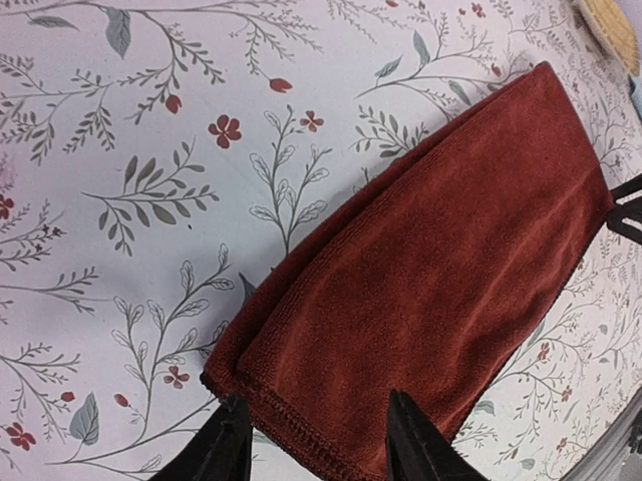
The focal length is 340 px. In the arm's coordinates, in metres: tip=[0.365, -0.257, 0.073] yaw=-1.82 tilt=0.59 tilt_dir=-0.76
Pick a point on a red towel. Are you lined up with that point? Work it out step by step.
Red towel: at (415, 291)
Going straight down, the gripper lands at: (282, 359)
Error right in the picture: about 0.072 m
Error up in the picture: about 0.028 m
Picture right, in the arm's axes = (cos(yaw), sin(yaw)) = (cos(-1.82), sin(-1.82)) = (-0.247, -0.969)
Picture up, in the arm's axes = (-sin(yaw), cos(yaw)) = (0.969, -0.247)
Move = error right * picture right + error up * picture up = 0.072 * (-0.247, -0.969) + 0.028 * (0.969, -0.247) = (0.009, -0.077) m
Target = tip + move = (0.365, -0.257) + (0.009, -0.077) = (0.374, -0.334) m
Distance to move = sqrt(0.009^2 + (-0.077)^2) = 0.078 m
Lined up (within 0.02 m)? 0.078 >= 0.02, so no
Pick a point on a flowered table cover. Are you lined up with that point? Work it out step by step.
Flowered table cover: at (182, 137)
Going straight down, the gripper lands at: (282, 359)
Error right in the picture: about -0.047 m
Error up in the picture: about 0.104 m
Picture right, in the arm's axes = (cos(yaw), sin(yaw)) = (cos(-1.82), sin(-1.82)) = (-0.247, -0.969)
Picture up, in the arm's axes = (-sin(yaw), cos(yaw)) = (0.969, -0.247)
Move = error right * picture right + error up * picture up = -0.047 * (-0.247, -0.969) + 0.104 * (0.969, -0.247) = (0.112, 0.020) m
Target = tip + move = (0.365, -0.257) + (0.112, 0.020) = (0.477, -0.237) m
Distance to move = sqrt(0.112^2 + 0.020^2) = 0.114 m
Lined up (within 0.02 m)? 0.114 >= 0.02, so no
